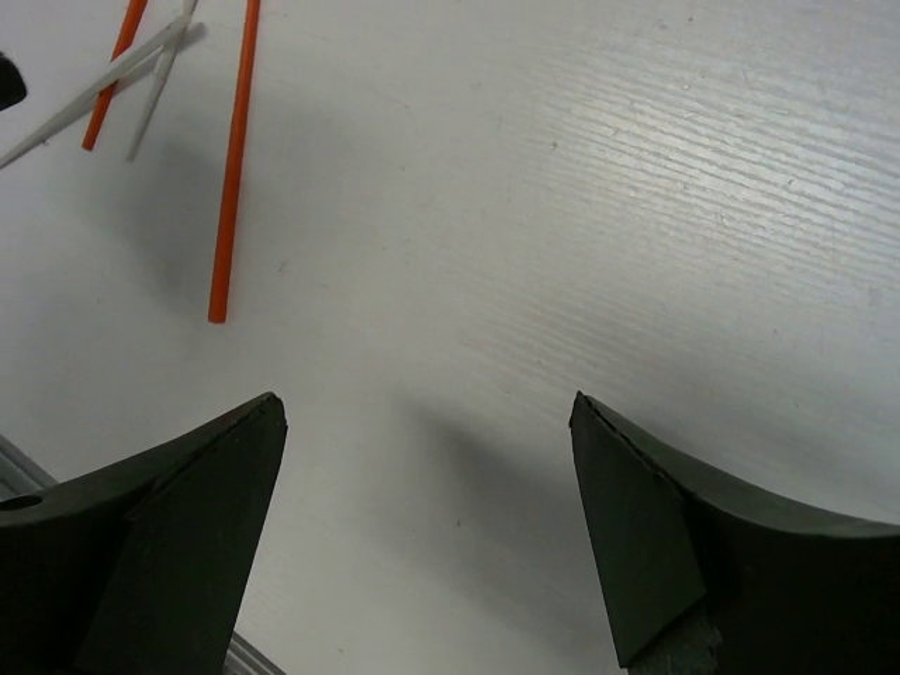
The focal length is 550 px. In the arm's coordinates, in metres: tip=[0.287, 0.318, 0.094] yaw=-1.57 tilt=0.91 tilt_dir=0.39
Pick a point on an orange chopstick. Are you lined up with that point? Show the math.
Orange chopstick: at (251, 21)
Spot straight below the gripper: (520, 377)
Error right in the image ≈ -0.132 m
Error up in the image ≈ 0.161 m
Image right, in the arm's axes = (cos(yaw), sin(yaw)) = (cos(-1.57), sin(-1.57)) = (0.001, -1.000)
Image up, in the arm's axes = (-sin(yaw), cos(yaw)) = (1.000, 0.001)
Move = error right × image right + error up × image up = -0.132 × (0.001, -1.000) + 0.161 × (1.000, 0.001) = (0.161, 0.132) m
Target = tip + move = (0.287, 0.318) + (0.161, 0.132) = (0.448, 0.450) m
Length of the move = √(0.161² + 0.132²) = 0.208 m
Lined up (within 0.02 m)? 0.208 ≥ 0.02, so no
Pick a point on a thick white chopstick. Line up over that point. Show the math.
Thick white chopstick: at (132, 55)
Spot straight below the gripper: (520, 377)
Error right in the image ≈ -0.207 m
Error up in the image ≈ 0.156 m
Image right, in the arm's axes = (cos(yaw), sin(yaw)) = (cos(-1.57), sin(-1.57)) = (0.001, -1.000)
Image up, in the arm's axes = (-sin(yaw), cos(yaw)) = (1.000, 0.001)
Move = error right × image right + error up × image up = -0.207 × (0.001, -1.000) + 0.156 × (1.000, 0.001) = (0.156, 0.207) m
Target = tip + move = (0.287, 0.318) + (0.156, 0.207) = (0.443, 0.525) m
Length of the move = √(0.156² + 0.207²) = 0.259 m
Lined up already (within 0.02 m)? 0.259 ≥ 0.02, so no
